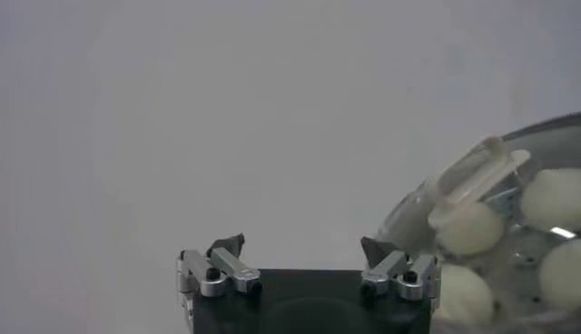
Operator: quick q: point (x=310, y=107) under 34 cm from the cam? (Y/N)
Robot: N
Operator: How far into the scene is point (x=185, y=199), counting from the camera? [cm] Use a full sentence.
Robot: The range from the camera to point (x=185, y=199) is 50.7 cm.
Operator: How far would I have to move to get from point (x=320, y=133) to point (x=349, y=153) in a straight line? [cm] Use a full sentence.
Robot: As the crow flies, point (x=320, y=133) to point (x=349, y=153) is 5.9 cm.
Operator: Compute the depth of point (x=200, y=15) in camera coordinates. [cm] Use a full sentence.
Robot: The z-distance from the camera to point (x=200, y=15) is 49.3 cm.
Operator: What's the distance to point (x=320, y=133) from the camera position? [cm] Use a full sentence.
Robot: From the lens, point (x=320, y=133) is about 50.6 cm away.
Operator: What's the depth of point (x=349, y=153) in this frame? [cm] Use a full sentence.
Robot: The picture puts point (x=349, y=153) at a depth of 50.8 cm.
